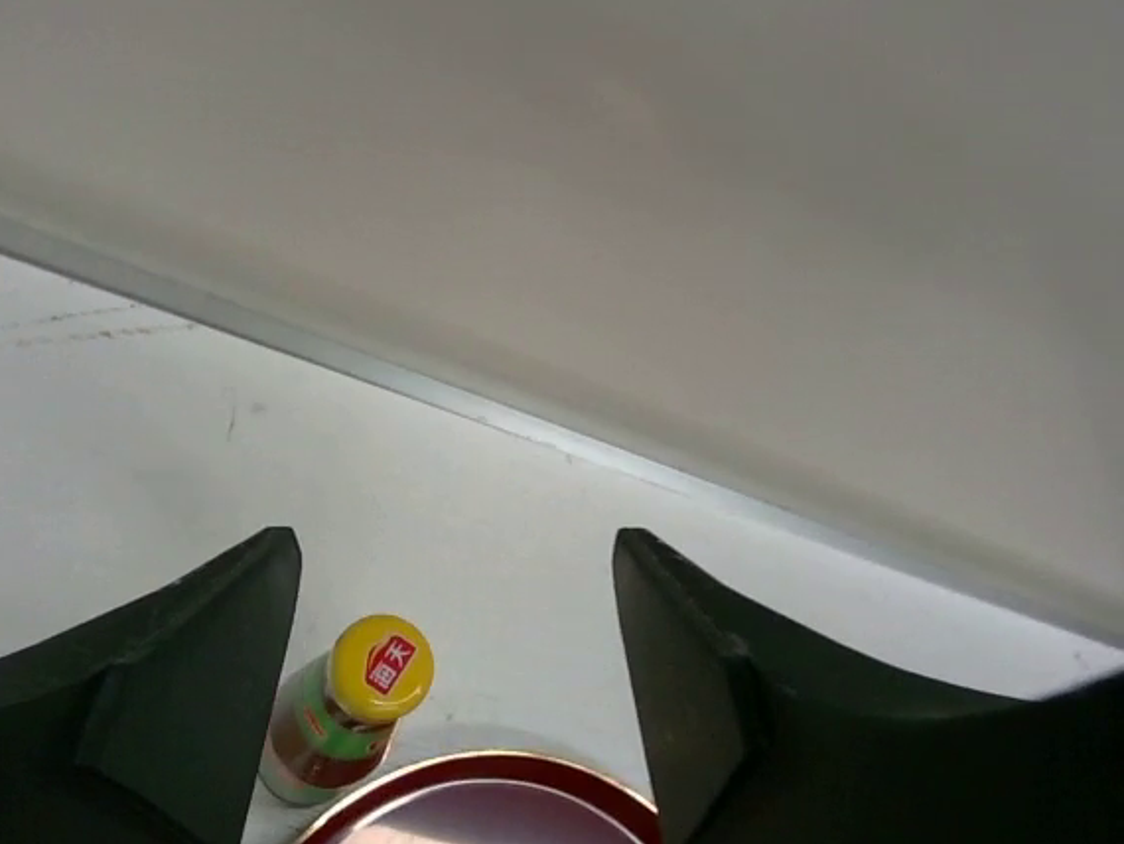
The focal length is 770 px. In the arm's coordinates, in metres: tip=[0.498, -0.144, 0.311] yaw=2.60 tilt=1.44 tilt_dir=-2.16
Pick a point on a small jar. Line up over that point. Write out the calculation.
Small jar: pixel (342, 704)
Where the gripper would land: (333, 693)
Offset right in the picture ≈ 0.003 m
Offset up in the picture ≈ -0.004 m
Picture right, in the arm's axes = (cos(yaw), sin(yaw)) = (cos(2.60), sin(2.60)) = (-0.857, 0.516)
Picture up, in the arm's axes = (-sin(yaw), cos(yaw)) = (-0.516, -0.857)
Move = offset right × picture right + offset up × picture up = 0.003 × (-0.857, 0.516) + (-0.004) × (-0.516, -0.857) = (-0.001, 0.005) m
Goal = tip + move = (0.498, -0.144) + (-0.001, 0.005) = (0.497, -0.139) m
Distance to move = √((-0.001)² + 0.005²) = 0.005 m
Lined up already (within 0.02 m)? 0.005 < 0.02, so yes
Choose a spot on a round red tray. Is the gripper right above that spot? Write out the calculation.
Round red tray: pixel (478, 835)
Where the gripper would land: (333, 693)
Offset right in the picture ≈ 0.115 m
Offset up in the picture ≈ -0.020 m
Picture right, in the arm's axes = (cos(yaw), sin(yaw)) = (cos(2.60), sin(2.60)) = (-0.857, 0.516)
Picture up, in the arm's axes = (-sin(yaw), cos(yaw)) = (-0.516, -0.857)
Move = offset right × picture right + offset up × picture up = 0.115 × (-0.857, 0.516) + (-0.020) × (-0.516, -0.857) = (-0.088, 0.076) m
Goal = tip + move = (0.498, -0.144) + (-0.088, 0.076) = (0.410, -0.068) m
Distance to move = √((-0.088)² + 0.076²) = 0.116 m
Lined up (within 0.02 m)? 0.116 ≥ 0.02, so no
